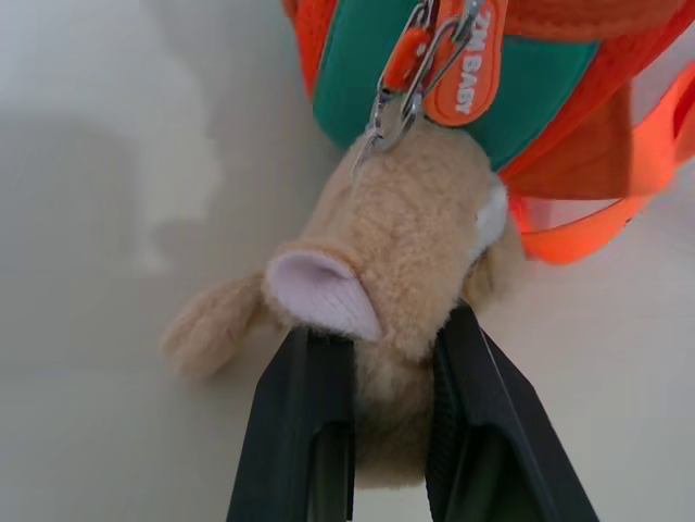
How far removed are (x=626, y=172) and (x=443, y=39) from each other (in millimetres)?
79

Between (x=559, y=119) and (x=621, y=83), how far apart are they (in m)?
0.014

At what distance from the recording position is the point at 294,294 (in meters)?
0.070

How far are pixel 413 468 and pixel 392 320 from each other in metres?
0.026

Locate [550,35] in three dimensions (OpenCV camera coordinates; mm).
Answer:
(42, -47, 86)

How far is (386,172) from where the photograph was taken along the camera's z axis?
0.080m

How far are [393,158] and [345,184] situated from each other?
1.0cm

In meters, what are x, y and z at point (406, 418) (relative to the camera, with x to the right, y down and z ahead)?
(0.010, 0.025, 0.070)

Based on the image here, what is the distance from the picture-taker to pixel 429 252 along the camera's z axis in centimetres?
7.3

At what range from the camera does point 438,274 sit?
2.84 inches

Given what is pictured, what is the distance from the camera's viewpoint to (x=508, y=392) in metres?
0.064

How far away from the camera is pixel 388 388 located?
0.227 feet

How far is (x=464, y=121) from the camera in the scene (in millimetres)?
82

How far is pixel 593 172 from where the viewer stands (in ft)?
0.403

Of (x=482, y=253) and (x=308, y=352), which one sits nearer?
(x=308, y=352)

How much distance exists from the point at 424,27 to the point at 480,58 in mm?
12

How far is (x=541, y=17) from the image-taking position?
0.084 meters

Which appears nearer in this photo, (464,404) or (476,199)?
(464,404)

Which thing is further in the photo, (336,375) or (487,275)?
(487,275)

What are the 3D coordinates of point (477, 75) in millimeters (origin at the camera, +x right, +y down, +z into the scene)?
(24, -34, 77)
